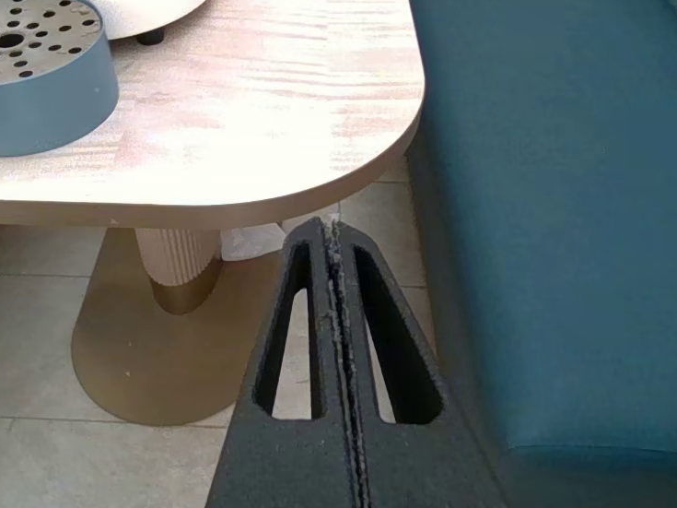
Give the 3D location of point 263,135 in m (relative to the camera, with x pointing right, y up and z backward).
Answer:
(-0.048, 0.074, -0.373)

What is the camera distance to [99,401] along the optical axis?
1016 millimetres

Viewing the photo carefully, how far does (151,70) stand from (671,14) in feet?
3.571

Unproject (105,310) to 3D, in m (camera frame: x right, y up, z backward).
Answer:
(-0.470, -0.113, -1.147)

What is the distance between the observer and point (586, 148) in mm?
872

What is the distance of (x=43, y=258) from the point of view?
1220 mm

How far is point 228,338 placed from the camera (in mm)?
1128

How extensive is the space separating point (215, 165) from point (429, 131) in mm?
643

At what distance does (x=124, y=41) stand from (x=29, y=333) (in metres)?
0.845

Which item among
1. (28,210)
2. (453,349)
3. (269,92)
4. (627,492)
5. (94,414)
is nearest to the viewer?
(28,210)

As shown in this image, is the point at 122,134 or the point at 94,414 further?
the point at 94,414

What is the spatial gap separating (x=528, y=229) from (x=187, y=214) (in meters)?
0.533

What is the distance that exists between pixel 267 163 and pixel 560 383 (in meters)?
0.414

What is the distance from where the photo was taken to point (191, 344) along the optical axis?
1.113m

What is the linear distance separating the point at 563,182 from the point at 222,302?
670mm

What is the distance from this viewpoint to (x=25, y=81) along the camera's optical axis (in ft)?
1.047

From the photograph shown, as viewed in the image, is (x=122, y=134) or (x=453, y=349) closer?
(x=122, y=134)

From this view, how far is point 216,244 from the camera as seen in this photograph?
45.07 inches

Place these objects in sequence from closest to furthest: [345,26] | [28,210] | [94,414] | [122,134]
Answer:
[28,210], [122,134], [345,26], [94,414]

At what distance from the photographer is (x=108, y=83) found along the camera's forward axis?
0.369 meters

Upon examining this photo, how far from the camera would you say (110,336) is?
1.105m

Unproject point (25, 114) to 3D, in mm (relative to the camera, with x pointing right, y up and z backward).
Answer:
(-184, 82, -331)

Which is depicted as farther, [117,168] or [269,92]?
[269,92]
